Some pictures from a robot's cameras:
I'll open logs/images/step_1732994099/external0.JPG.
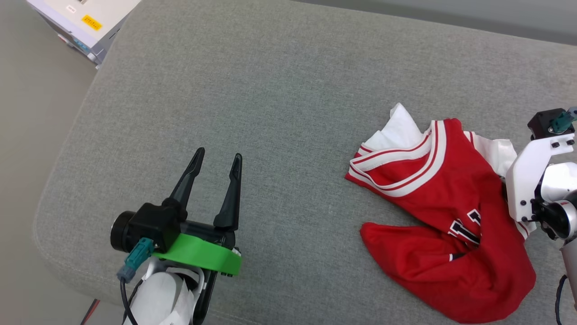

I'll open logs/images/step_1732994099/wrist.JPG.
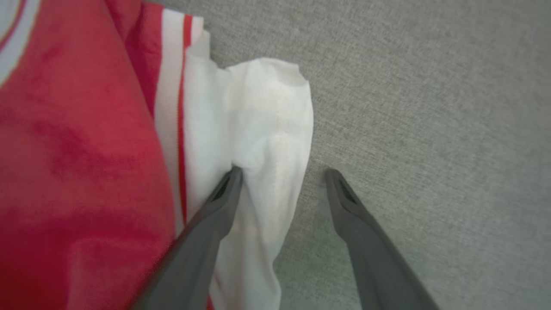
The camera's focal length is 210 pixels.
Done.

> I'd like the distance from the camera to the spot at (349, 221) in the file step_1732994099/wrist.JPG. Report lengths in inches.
roughly 3.1 inches
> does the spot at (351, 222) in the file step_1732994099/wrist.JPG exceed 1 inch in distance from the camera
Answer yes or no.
yes
